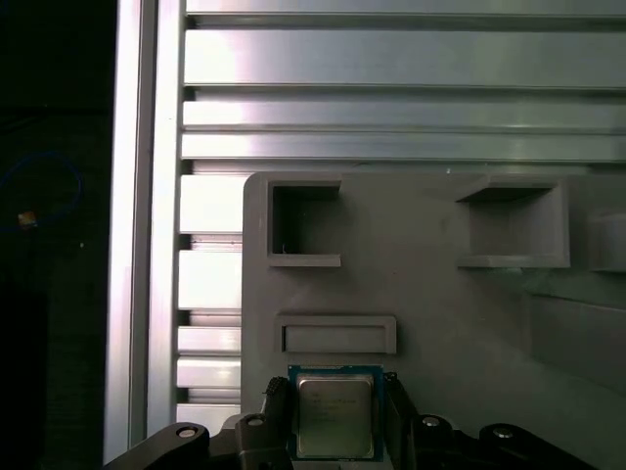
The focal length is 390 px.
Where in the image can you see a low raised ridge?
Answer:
[337, 335]
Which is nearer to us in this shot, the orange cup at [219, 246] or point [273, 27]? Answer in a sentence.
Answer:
I'd need a view that shows the orange cup, and this one doesn't.
